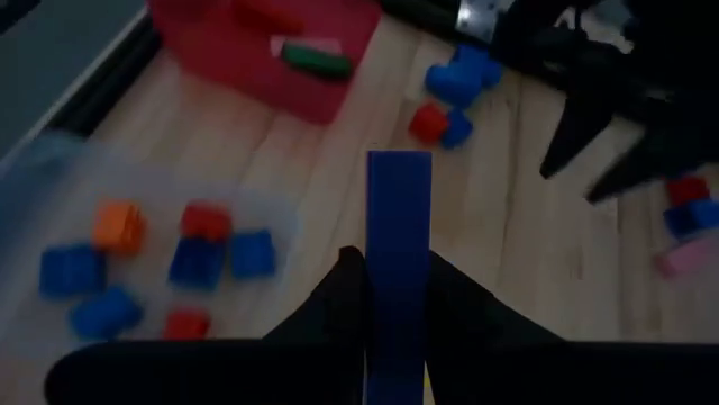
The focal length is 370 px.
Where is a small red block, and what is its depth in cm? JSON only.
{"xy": [430, 123], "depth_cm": 36.4}
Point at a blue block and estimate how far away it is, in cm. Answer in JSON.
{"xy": [73, 266], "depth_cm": 24.3}
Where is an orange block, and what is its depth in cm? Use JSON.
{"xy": [120, 225], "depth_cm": 25.1}
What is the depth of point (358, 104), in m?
0.39
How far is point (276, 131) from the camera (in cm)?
35.0
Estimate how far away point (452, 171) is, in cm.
38.1
